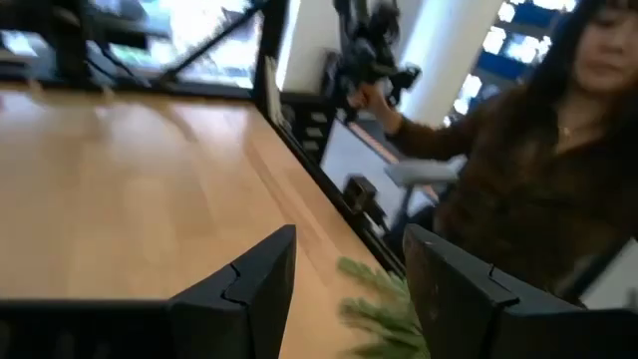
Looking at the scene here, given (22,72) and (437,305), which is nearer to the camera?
(437,305)

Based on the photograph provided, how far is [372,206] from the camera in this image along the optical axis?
477mm

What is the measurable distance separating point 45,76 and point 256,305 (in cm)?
71.5

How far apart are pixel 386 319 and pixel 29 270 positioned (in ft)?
1.132

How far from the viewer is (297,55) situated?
3127 millimetres

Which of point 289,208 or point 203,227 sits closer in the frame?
point 203,227

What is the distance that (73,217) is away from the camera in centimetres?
34.8

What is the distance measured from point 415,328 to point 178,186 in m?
0.346

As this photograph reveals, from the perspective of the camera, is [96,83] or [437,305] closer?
[437,305]

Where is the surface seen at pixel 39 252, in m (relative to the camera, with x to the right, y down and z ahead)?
(-0.268, 0.066, 0.303)

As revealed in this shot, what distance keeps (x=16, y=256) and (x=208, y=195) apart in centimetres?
20.1

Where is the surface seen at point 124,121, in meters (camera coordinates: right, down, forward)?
(-0.334, -0.104, 0.540)

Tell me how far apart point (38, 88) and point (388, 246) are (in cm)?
64.1

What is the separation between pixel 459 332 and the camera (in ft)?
0.227

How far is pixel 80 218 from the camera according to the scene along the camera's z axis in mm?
349

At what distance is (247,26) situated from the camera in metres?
0.687

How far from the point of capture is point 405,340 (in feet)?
1.077

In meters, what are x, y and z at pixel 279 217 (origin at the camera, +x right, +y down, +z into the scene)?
(-0.059, 0.048, 0.447)

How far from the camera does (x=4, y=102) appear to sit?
1.601 ft

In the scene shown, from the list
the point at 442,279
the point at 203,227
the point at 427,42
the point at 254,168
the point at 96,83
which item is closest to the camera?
the point at 442,279

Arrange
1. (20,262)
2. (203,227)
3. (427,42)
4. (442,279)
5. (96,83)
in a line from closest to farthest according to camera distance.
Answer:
(442,279), (20,262), (203,227), (96,83), (427,42)

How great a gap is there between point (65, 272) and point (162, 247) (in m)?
0.085

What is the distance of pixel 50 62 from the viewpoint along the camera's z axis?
23.47 inches
